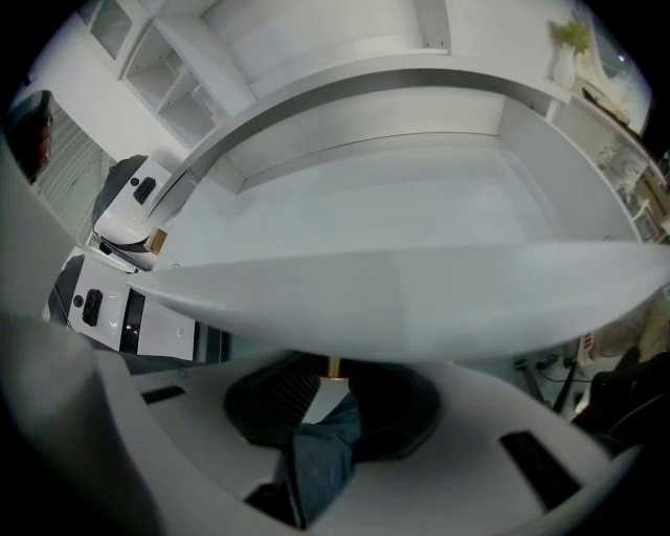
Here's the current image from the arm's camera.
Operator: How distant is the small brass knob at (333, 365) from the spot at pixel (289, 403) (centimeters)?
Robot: 3.9
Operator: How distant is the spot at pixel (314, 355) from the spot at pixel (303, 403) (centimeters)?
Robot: 3.2
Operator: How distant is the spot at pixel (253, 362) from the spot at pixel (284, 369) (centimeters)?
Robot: 1.6
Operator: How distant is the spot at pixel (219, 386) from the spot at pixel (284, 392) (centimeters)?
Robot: 3.2
